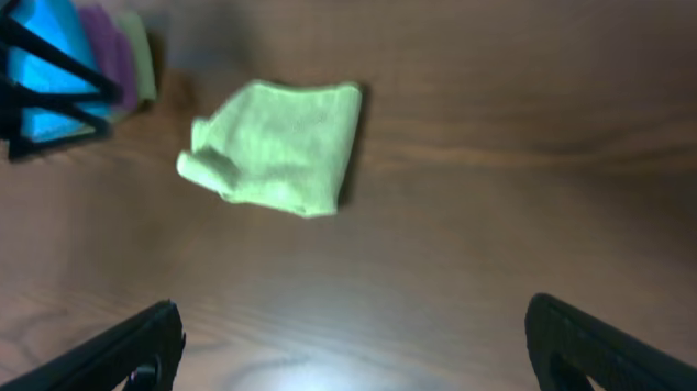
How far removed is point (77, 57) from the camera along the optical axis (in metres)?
0.38

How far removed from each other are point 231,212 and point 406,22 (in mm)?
272

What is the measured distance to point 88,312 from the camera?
0.40 m

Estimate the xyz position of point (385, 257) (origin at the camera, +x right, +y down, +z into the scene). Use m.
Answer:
(0.033, 0.055, 0.318)

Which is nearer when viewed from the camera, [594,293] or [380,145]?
[594,293]

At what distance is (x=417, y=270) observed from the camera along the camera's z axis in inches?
12.11

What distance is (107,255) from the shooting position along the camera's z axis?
1.354ft

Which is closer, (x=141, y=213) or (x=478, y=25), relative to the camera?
(x=478, y=25)

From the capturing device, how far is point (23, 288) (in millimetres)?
438

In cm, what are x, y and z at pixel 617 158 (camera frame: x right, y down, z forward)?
(21.4, -2.9, 28.3)

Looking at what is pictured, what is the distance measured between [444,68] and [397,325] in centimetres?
24.3

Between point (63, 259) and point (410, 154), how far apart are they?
17.16 inches

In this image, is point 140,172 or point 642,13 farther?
point 140,172

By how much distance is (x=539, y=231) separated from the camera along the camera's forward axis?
288mm

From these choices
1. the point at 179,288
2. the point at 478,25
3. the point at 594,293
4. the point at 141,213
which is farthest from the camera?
the point at 141,213

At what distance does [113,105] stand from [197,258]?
0.21 m

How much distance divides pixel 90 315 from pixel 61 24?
319 mm

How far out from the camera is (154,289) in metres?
0.38

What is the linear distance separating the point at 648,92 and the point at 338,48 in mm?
284

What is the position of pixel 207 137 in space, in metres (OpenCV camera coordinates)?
(-0.140, -0.057, 0.351)

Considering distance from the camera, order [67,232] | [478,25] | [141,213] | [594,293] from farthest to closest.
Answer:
[67,232] > [141,213] > [478,25] > [594,293]

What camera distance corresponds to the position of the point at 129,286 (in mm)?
392

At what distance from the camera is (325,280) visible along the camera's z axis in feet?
1.08
